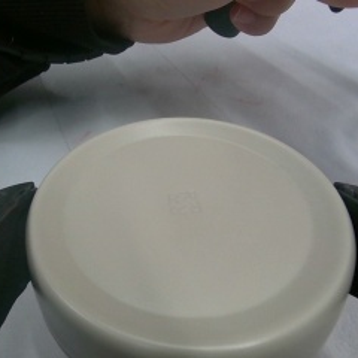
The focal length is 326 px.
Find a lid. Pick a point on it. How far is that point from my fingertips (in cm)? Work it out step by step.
Where the fingertips would meet: pixel (177, 197), depth ≈ 11.2 cm
Lid: pixel (191, 230), depth ≈ 7.3 cm
Ahead = object depth - fingertip depth = 7.3 - 11.2 = -3.9 cm
Right of the fingertips ≈ 0.0 cm
Down from the fingertips ≈ 0.5 cm
Total distance = sqrt(ahead^2 + right^2 + down^2) = sqrt((-3.9)^2 + 0.0^2 + 0.5^2) = 3.9 cm
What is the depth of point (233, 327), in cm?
5.8
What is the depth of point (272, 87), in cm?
21.2
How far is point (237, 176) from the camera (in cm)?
8.3
